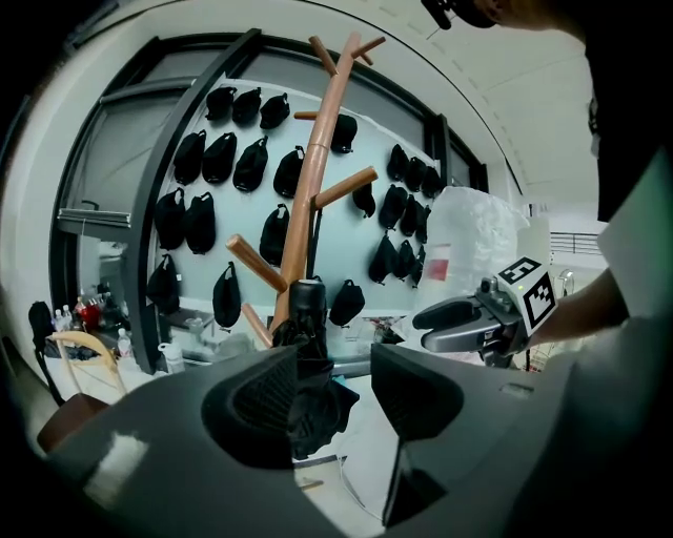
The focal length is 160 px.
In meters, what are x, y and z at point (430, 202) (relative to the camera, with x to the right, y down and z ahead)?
(0.702, -0.496, 1.041)

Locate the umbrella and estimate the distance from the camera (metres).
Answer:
(306, 361), 0.152 metres

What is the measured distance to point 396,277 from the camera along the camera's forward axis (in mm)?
980

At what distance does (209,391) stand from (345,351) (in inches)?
41.23

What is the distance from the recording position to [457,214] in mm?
343

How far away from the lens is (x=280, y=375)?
77 millimetres

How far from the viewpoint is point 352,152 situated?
784mm

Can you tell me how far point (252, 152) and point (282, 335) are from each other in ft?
2.479

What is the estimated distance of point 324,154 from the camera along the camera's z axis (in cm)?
19.6

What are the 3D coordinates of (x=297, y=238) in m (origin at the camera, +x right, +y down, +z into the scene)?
(-0.050, -0.038, 0.194)

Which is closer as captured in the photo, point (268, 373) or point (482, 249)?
point (268, 373)

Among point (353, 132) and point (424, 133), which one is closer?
point (353, 132)

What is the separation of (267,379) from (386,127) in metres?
1.437

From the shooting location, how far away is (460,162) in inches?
52.43

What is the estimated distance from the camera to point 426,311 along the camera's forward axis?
0.718 feet

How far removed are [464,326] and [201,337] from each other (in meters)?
1.167

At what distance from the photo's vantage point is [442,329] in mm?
171

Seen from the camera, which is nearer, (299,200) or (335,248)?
(299,200)
